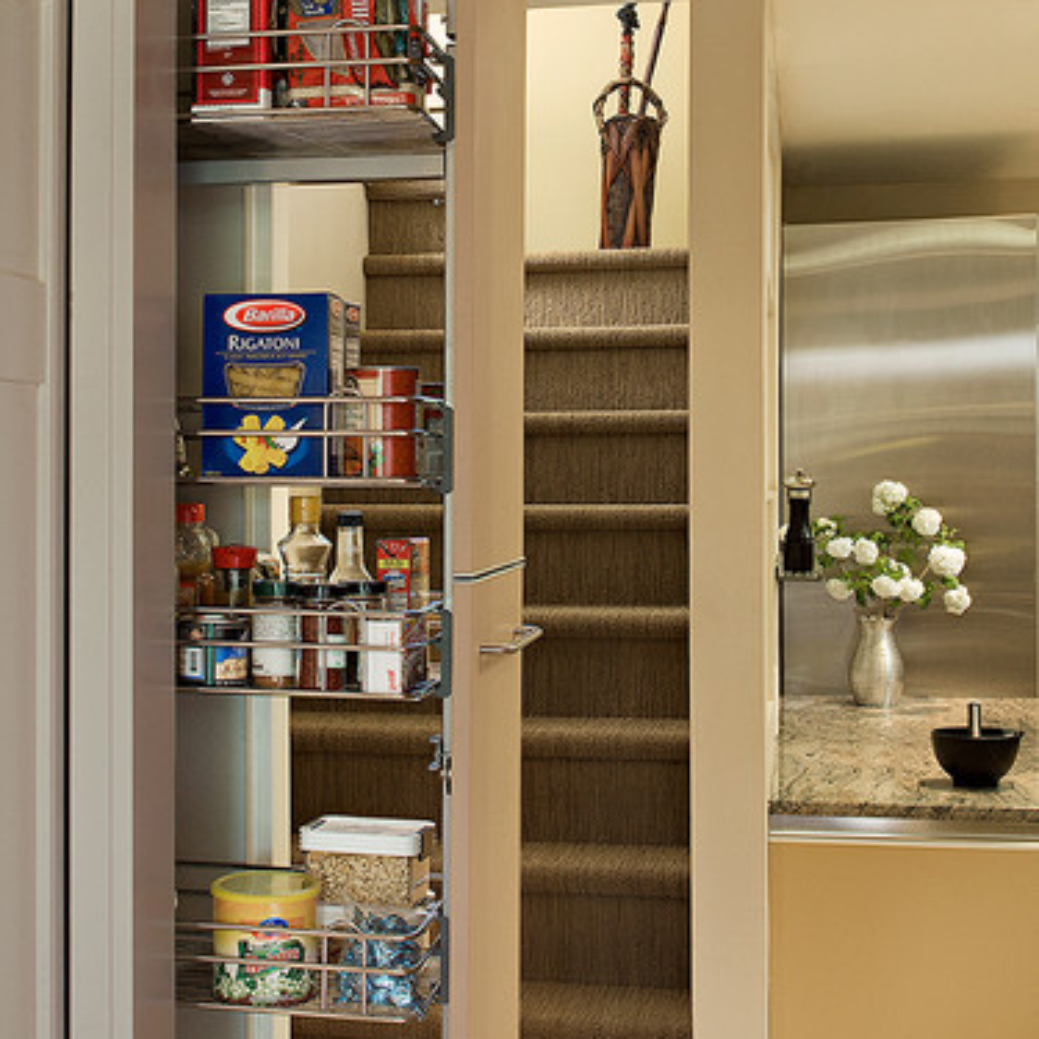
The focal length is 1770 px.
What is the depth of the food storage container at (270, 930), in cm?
160.3
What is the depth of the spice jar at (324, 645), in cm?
157.6
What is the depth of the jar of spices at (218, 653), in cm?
157.4
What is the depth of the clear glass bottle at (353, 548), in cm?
163.6
